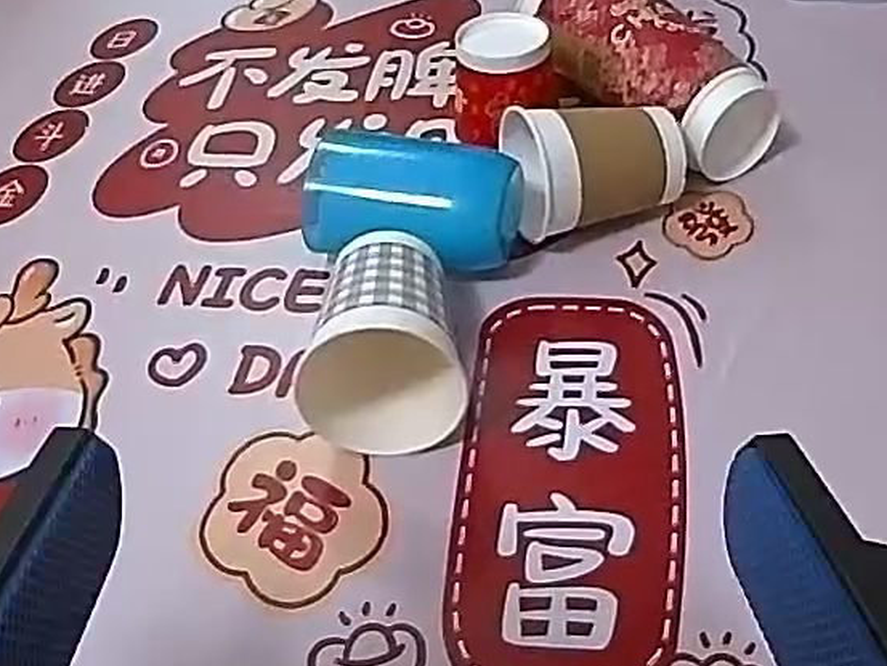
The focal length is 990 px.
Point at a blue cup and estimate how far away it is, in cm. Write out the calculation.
Location: (454, 196)
Edge pixels: (304, 186), (519, 215)
Size in pixels = √((519 − 304)² + (215 − 186)²) = 217 px
Physical size ≈ 10.8 cm
Distance = focal length × physical size ÷ size in pixels = 990 × 10.8 ÷ 217 = 49.3 cm
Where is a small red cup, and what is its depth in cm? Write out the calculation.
Location: (507, 60)
Edge pixels: (456, 79), (560, 79)
Size in pixels = 560 − 456 = 104 px
Physical size ≈ 5.9 cm
Distance = focal length × physical size ÷ size in pixels = 990 × 5.9 ÷ 104 = 56.2 cm
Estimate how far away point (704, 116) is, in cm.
51.2
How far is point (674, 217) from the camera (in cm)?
53.0
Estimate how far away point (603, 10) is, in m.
0.573
